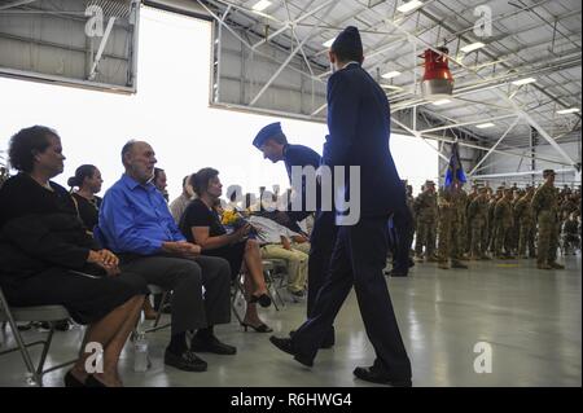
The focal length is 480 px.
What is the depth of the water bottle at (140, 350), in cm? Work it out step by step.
Endpoints: (141, 333), (141, 372)
Actual span ~ 19.1 cm
Apparent span = 372 - 333 = 39 px
Depth = focal length * actual span / apparent span = 480 * 19.1 / 39 = 235.1 cm
